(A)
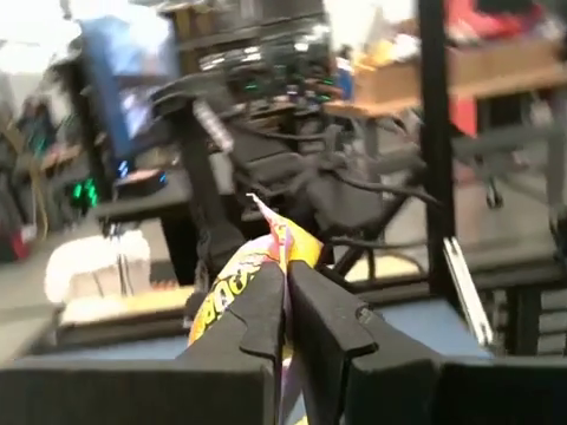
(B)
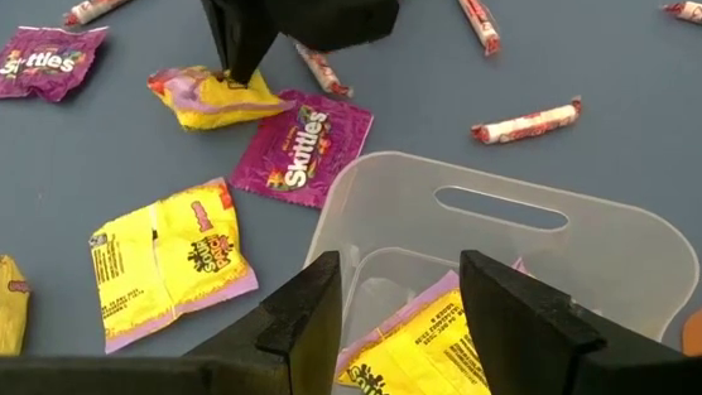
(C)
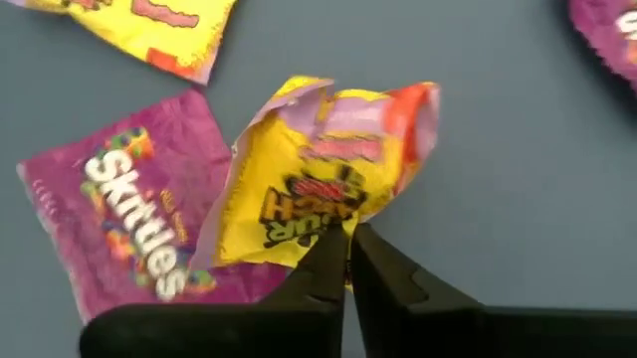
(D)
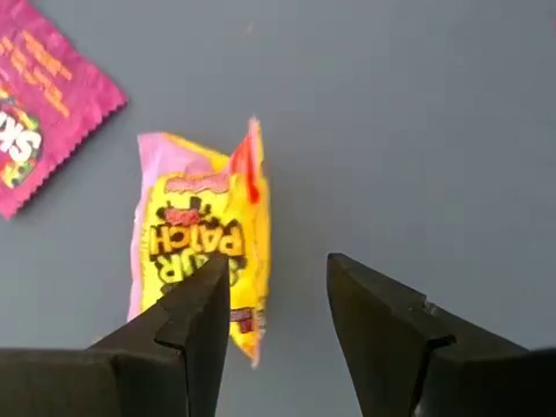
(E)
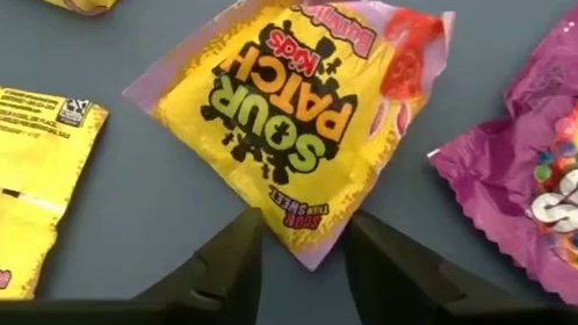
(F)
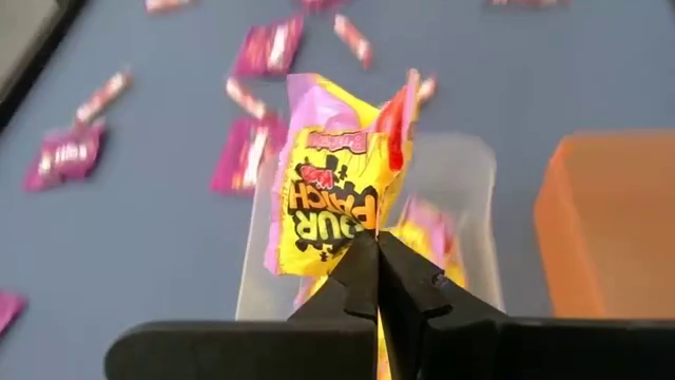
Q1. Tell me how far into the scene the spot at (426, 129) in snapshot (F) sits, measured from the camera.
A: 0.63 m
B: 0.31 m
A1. B

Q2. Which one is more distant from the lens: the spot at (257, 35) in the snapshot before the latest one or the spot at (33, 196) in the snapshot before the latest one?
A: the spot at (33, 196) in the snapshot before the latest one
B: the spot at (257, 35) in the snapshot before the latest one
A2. A

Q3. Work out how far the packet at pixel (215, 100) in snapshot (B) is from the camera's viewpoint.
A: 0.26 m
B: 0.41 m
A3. A

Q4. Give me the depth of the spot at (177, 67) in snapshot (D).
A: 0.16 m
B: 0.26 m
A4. A

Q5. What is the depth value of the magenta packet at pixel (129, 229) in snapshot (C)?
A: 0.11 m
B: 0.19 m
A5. A

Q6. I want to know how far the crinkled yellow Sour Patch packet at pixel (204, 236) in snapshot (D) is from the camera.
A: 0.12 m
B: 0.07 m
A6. A

